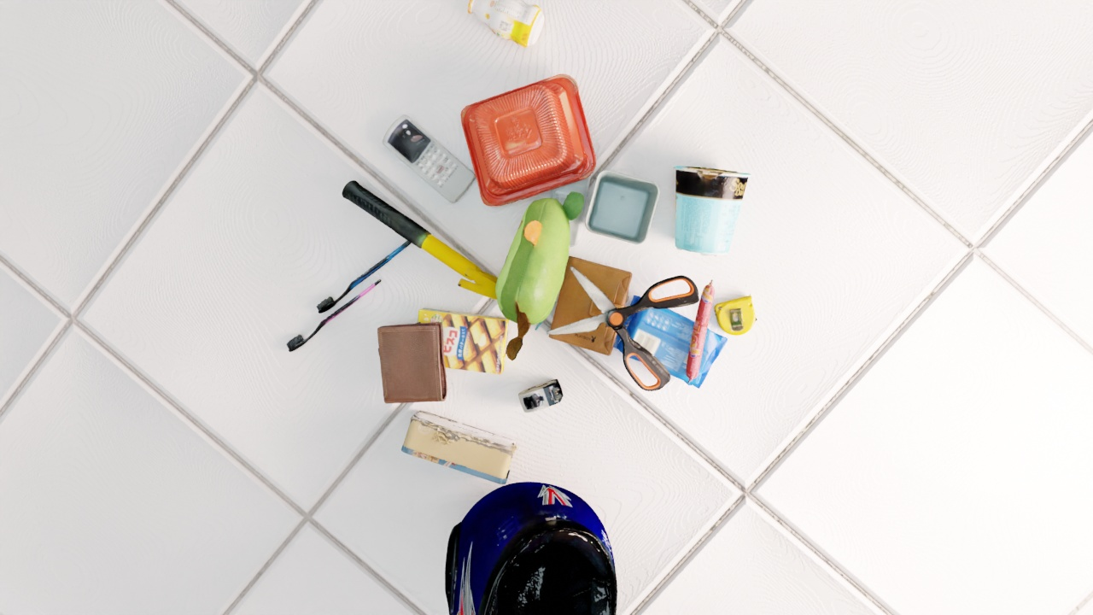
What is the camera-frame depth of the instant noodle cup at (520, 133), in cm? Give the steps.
Edges: (470, 156), (587, 122)
Actual size across the view ≈ 17.9 cm
Size in the image = √((587 - 470)² + (156 - 122)²) = 122 px
Focal length ≈ 780 px
Depth = focal length × actual size / size in the image = 780 × 17.9 / 122 = 114.4 cm
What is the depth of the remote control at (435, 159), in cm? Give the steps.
Edges: (391, 127), (465, 192)
Actual size across the view ≈ 15.0 cm
Size in the image = √((465 - 391)² + (192 - 127)²) = 98 px
Depth = focal length × actual size / size in the image = 780 × 15.0 / 98 = 119.4 cm
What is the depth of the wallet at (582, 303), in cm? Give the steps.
Edges: (603, 264), (580, 347)
Actual size across the view ≈ 13.1 cm
Size in the image = √((603 - 580)² + (347 - 264)²) = 86 px
Depth = focal length × actual size / size in the image = 780 × 13.1 / 86 = 118.8 cm
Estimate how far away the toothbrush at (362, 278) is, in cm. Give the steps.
Edges: (317, 310), (410, 243)
Actual size across the view ≈ 17.9 cm
Size in the image = √((410 - 317)² + (310 - 243)²) = 115 px
Depth = focal length × actual size / size in the image = 780 × 17.9 / 115 = 121.4 cm
